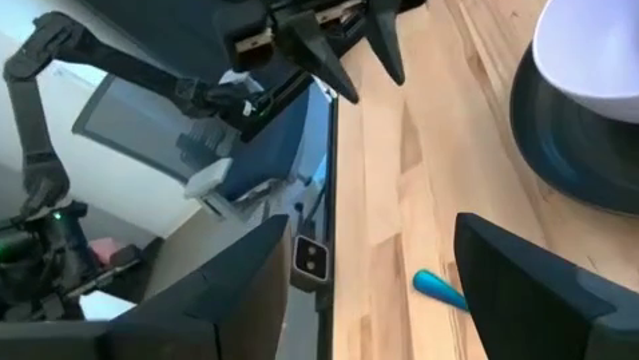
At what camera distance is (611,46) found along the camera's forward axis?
304 millimetres

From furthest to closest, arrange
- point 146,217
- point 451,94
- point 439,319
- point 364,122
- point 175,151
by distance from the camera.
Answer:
point 146,217 → point 175,151 → point 364,122 → point 451,94 → point 439,319

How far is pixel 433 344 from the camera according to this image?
13.57 inches

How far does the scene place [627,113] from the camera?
9.27 inches

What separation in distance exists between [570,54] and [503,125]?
10.5 centimetres

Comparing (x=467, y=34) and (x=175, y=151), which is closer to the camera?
(x=467, y=34)

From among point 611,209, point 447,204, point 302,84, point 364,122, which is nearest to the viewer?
point 611,209

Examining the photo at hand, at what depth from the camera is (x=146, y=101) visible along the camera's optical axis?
187.5 centimetres

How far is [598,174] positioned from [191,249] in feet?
11.463

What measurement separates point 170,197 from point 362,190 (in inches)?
138.97

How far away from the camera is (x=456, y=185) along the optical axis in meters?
0.404

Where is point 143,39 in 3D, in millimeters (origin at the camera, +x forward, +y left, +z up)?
(3068, 1240, 993)

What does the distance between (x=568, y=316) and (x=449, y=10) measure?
58.1cm

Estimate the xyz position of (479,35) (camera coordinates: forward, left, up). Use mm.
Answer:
(489, -186, 168)

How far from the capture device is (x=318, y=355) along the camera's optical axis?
17.20 inches

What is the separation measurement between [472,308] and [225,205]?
161.8 cm

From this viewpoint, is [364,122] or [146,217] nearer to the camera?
[364,122]

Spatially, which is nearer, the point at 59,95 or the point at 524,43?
the point at 524,43

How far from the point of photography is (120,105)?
70.40 inches

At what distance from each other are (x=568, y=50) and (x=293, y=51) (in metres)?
0.198

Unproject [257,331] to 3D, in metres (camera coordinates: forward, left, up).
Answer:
(0.079, 0.011, -0.027)

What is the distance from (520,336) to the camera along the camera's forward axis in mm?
75

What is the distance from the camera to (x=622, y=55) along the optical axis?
0.302 m
